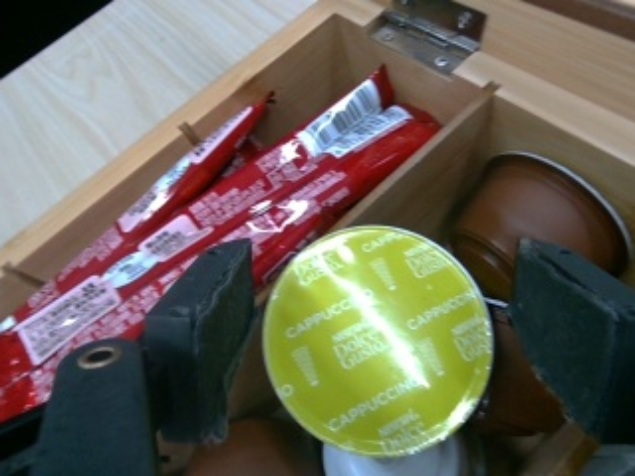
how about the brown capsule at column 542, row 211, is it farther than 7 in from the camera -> no
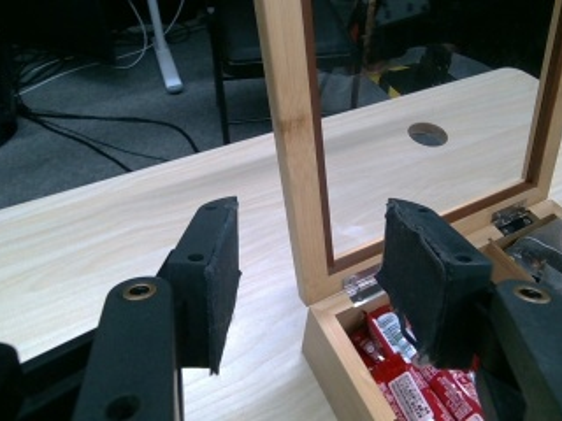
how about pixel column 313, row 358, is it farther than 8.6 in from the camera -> yes
